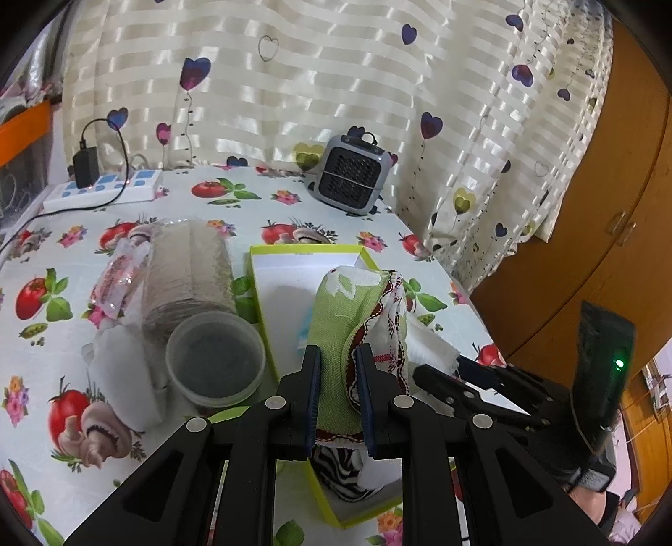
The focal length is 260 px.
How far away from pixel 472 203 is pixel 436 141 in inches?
9.65

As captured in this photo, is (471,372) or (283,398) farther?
(471,372)

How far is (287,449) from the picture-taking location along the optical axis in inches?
2.58

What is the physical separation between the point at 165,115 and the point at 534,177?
3.221 ft

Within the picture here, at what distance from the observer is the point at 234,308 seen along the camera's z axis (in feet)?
0.655

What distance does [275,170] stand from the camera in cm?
52.2

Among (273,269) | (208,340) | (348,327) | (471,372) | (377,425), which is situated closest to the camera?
(377,425)

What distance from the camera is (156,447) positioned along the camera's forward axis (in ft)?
0.443

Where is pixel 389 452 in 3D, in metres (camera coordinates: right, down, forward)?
(0.017, 0.051, 0.066)

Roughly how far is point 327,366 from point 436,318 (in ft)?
0.860

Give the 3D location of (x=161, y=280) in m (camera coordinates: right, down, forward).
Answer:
(-0.141, -0.004, 0.176)

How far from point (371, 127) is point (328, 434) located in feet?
1.911

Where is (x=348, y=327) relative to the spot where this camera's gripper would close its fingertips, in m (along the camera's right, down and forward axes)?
(0.007, -0.013, 0.003)

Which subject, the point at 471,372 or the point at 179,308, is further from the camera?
the point at 471,372

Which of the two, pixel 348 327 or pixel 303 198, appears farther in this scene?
pixel 303 198

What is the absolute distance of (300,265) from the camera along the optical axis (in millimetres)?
319

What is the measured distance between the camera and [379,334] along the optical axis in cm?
13.2

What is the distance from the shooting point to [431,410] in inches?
2.83

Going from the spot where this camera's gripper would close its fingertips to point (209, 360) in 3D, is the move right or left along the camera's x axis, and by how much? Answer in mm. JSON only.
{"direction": "left", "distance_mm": 83}

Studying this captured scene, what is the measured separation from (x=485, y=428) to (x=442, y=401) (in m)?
0.104

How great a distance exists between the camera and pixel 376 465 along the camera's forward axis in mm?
140

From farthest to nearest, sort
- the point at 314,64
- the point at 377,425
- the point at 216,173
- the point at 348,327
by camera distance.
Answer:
the point at 216,173 > the point at 314,64 > the point at 348,327 > the point at 377,425

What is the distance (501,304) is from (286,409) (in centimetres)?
106.0

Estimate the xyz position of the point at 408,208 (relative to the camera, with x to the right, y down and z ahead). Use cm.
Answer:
(19.1, -20.0, 63.8)

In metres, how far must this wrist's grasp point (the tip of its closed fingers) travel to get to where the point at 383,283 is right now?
0.051

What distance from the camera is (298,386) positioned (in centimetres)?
9.0

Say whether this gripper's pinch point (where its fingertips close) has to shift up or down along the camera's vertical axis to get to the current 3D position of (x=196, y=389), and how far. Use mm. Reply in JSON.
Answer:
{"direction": "down", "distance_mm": 31}
